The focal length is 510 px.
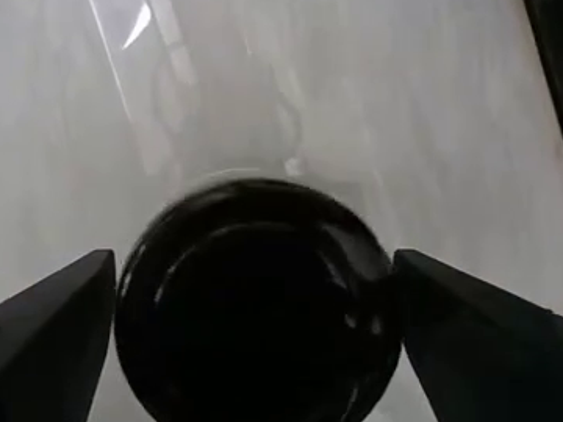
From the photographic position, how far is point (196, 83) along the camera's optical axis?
0.567 feet

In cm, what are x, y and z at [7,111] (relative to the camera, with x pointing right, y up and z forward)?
(-9.5, 3.4, 16.4)

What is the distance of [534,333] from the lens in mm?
74

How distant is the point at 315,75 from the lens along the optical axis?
17.9 cm

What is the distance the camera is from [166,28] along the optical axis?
0.555ft

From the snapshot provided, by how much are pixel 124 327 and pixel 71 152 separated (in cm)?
10.5

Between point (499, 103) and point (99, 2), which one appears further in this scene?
point (499, 103)

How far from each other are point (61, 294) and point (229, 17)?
0.126 metres

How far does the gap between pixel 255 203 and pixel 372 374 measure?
3.5 cm

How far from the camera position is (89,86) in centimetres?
16.7

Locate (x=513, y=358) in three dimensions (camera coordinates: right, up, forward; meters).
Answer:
(0.032, -0.020, 0.075)

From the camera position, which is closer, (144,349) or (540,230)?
(144,349)

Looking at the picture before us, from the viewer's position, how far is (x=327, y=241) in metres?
0.085

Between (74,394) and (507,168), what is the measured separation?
0.168 m

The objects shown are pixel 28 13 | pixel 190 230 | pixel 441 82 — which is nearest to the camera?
pixel 190 230

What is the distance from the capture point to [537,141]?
194 mm

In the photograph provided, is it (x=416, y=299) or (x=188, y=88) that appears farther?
(x=188, y=88)

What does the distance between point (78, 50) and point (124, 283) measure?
115mm

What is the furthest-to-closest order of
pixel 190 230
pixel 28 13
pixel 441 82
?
pixel 441 82 → pixel 28 13 → pixel 190 230

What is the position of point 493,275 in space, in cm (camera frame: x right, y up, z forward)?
(7.6, -2.3, 19.8)

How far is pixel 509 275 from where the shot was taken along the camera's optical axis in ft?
0.652

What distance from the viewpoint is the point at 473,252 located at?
7.69 inches

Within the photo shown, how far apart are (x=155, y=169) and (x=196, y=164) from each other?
0.014 m
